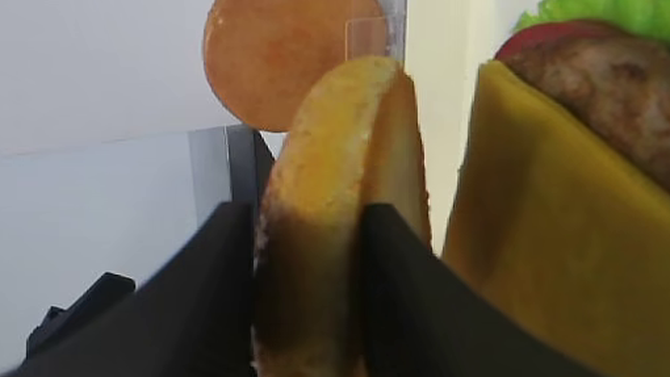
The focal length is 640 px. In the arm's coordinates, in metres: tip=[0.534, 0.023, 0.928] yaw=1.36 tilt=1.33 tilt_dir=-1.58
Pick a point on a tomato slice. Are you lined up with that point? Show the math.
Tomato slice: pixel (548, 36)
Spot straight below the gripper: (600, 187)
Gap right in the image ≈ -0.040 m
Gap up in the image ≈ 0.014 m
Image right, in the arm's axes = (cos(yaw), sin(yaw)) = (cos(1.36), sin(1.36)) = (0.209, 0.978)
Image up, in the arm's axes = (-sin(yaw), cos(yaw)) = (-0.978, 0.209)
Move = gap right × image right + gap up × image up = -0.040 × (0.209, 0.978) + 0.014 × (-0.978, 0.209) = (-0.022, -0.036) m
New position = tip + move = (0.534, 0.023) + (-0.022, -0.036) = (0.512, -0.013) m
Distance to move = √((-0.022)² + (-0.036)²) = 0.042 m
Lined up (within 0.02 m)? 0.042 ≥ 0.02, so no
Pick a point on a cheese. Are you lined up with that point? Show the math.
Cheese: pixel (561, 229)
Spot straight below the gripper: (600, 187)
Gap right in the image ≈ -0.006 m
Gap up in the image ≈ -0.017 m
Image right, in the arm's axes = (cos(yaw), sin(yaw)) = (cos(1.36), sin(1.36)) = (0.209, 0.978)
Image up, in the arm's axes = (-sin(yaw), cos(yaw)) = (-0.978, 0.209)
Move = gap right × image right + gap up × image up = -0.006 × (0.209, 0.978) + (-0.017) × (-0.978, 0.209) = (0.015, -0.009) m
New position = tip + move = (0.534, 0.023) + (0.015, -0.009) = (0.549, 0.014) m
Distance to move = √(0.015² + (-0.009)²) = 0.017 m
Lined up (within 0.02 m)? 0.017 < 0.02, so yes
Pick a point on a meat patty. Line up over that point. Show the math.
Meat patty: pixel (640, 104)
Spot straight below the gripper: (600, 187)
Gap right in the image ≈ -0.003 m
Gap up in the image ≈ 0.018 m
Image right, in the arm's axes = (cos(yaw), sin(yaw)) = (cos(1.36), sin(1.36)) = (0.209, 0.978)
Image up, in the arm's axes = (-sin(yaw), cos(yaw)) = (-0.978, 0.209)
Move = gap right × image right + gap up × image up = -0.003 × (0.209, 0.978) + 0.018 × (-0.978, 0.209) = (-0.018, 0.001) m
New position = tip + move = (0.534, 0.023) + (-0.018, 0.001) = (0.516, 0.024) m
Distance to move = √((-0.018)² + 0.001²) = 0.018 m
Already lined up (within 0.02 m)? 0.018 < 0.02, so yes
